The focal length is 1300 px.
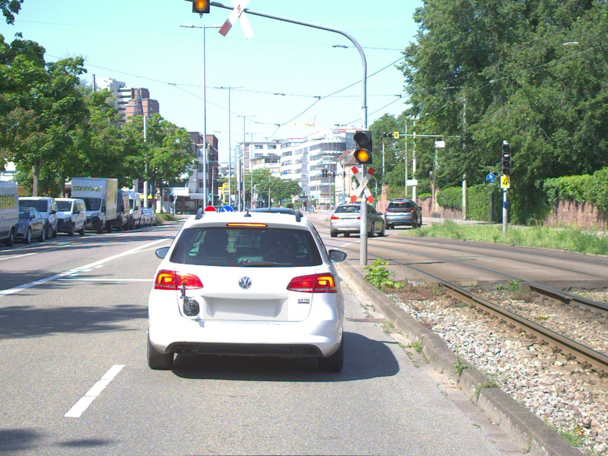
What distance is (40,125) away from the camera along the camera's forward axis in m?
62.2

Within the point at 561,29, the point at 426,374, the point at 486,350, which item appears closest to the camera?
the point at 426,374

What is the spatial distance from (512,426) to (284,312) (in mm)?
2618

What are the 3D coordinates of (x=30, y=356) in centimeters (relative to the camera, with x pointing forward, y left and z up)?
(1266, 267, -125)

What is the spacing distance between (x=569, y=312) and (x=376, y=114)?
11367 millimetres

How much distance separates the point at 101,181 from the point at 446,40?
21.2 meters

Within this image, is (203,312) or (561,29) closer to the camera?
(203,312)

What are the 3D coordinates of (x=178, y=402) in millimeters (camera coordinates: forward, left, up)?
(9860, 953, -1318)

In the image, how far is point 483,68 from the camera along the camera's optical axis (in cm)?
7530

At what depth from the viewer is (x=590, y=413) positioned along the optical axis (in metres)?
9.61

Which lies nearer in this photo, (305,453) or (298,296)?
(305,453)

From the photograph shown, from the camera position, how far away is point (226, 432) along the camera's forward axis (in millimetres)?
8634

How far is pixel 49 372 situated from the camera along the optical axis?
37.9ft

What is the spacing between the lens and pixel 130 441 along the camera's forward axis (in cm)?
821

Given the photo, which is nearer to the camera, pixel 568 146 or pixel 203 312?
pixel 203 312

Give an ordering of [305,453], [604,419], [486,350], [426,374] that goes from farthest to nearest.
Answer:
[486,350] > [426,374] > [604,419] > [305,453]

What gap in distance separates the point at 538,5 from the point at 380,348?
6579cm

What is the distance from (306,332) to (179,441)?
2.43 m

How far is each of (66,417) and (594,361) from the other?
5.48 meters

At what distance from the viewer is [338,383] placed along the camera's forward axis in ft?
36.7

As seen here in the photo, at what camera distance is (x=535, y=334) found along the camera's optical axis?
595 inches

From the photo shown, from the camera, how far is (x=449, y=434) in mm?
8763

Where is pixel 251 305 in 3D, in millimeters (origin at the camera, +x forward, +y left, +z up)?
(10778, 433, -638)
